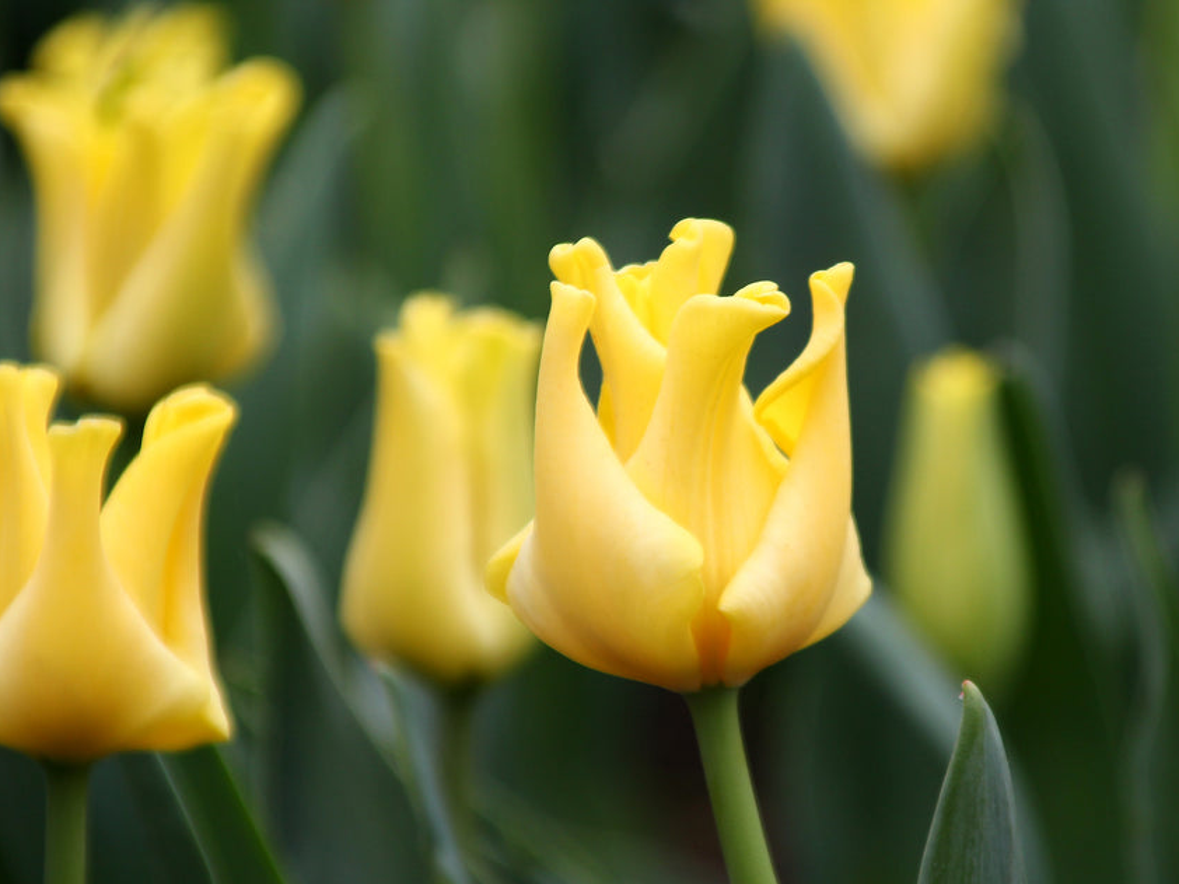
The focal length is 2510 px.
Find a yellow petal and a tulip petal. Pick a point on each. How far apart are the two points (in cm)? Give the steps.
Yellow petal: at (597, 535), depth: about 31.5 cm
Tulip petal: at (800, 498), depth: about 31.9 cm
Difference in the image plane: about 2.6 cm
Depth difference = 31.9 - 31.5 = 0.4 cm
Straight-line distance = sqrt(difference in the image plane^2 + depth difference^2) = sqrt(2.6^2 + 0.4^2) = 2.6 cm
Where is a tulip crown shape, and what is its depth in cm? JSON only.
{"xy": [685, 472], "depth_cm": 31.9}
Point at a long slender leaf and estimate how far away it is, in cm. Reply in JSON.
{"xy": [364, 827], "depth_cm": 47.4}
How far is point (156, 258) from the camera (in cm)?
50.3
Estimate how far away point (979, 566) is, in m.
0.548
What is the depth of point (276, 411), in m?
0.659
